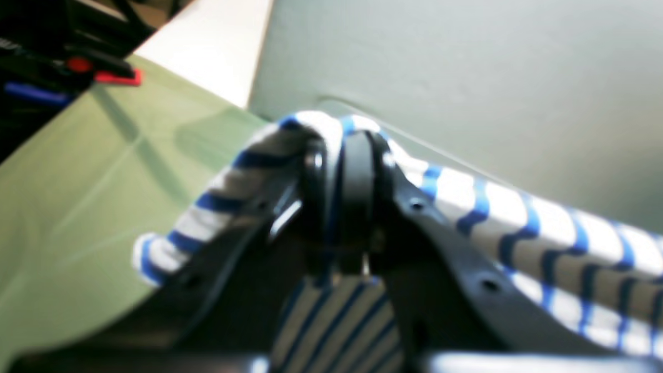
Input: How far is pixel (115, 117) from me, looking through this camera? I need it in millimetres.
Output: 484 millimetres
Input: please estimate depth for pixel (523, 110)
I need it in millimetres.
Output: 431 millimetres
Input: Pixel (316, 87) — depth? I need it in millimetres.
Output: 480 millimetres
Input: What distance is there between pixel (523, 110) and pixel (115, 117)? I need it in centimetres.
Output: 55.9 centimetres
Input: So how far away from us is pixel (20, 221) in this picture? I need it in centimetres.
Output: 36.6 centimetres
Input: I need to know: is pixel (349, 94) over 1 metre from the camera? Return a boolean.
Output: false
